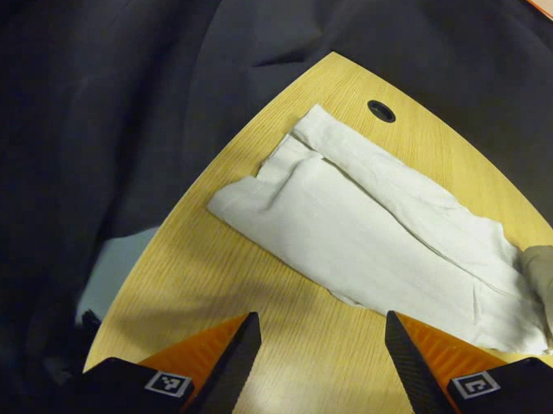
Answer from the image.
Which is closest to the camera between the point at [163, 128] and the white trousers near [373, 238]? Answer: the white trousers near [373, 238]
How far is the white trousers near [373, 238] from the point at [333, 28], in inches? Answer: 19 in
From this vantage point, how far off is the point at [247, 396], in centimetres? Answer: 17 cm
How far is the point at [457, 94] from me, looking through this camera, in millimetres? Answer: 414 mm
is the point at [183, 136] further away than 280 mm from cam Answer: yep
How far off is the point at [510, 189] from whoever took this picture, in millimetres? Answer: 489 mm
